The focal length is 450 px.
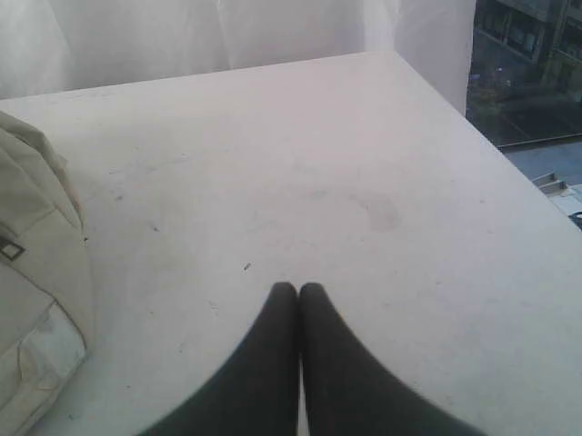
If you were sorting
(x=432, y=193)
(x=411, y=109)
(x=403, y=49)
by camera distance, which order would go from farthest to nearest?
(x=403, y=49) → (x=411, y=109) → (x=432, y=193)

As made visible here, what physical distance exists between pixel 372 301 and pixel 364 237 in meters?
0.070

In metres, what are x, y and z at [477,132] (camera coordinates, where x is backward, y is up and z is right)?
(-0.511, 0.074, 0.213)

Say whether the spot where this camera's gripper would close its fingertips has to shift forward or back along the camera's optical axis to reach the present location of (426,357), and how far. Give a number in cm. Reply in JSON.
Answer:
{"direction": "forward", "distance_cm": 16.3}

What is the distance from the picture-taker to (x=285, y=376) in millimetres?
77

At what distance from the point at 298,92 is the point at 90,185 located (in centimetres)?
30.9

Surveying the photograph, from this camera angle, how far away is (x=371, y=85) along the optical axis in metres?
0.639

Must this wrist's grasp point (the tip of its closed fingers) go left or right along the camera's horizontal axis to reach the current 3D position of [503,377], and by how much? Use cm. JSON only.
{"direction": "right", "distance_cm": 12.5}

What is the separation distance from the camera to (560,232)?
36.8cm

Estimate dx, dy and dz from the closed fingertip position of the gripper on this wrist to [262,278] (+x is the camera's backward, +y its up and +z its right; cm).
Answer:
(-22.8, -2.9, -2.3)

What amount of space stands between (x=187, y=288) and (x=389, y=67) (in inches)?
19.46

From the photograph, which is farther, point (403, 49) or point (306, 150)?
point (403, 49)

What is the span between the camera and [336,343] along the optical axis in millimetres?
86

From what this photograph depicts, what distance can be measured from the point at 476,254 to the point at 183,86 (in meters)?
0.500

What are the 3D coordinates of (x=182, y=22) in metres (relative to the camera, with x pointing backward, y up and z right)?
(-0.710, 0.277, -0.170)

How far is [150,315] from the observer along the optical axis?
326 millimetres

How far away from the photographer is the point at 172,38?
722 millimetres

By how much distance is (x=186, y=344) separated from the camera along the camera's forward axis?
0.304 metres

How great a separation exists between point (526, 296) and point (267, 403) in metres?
0.303

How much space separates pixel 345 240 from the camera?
0.377 meters

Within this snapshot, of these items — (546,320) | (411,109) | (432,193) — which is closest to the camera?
(546,320)

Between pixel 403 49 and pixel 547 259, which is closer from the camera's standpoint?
pixel 547 259

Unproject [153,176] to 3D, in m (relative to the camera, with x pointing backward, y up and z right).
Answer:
(-0.479, 0.023, -0.146)

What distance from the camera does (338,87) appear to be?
64.0 centimetres

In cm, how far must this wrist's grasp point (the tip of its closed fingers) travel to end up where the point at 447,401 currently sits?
18.5

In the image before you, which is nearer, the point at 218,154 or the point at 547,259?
the point at 547,259

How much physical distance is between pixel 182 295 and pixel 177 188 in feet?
0.489
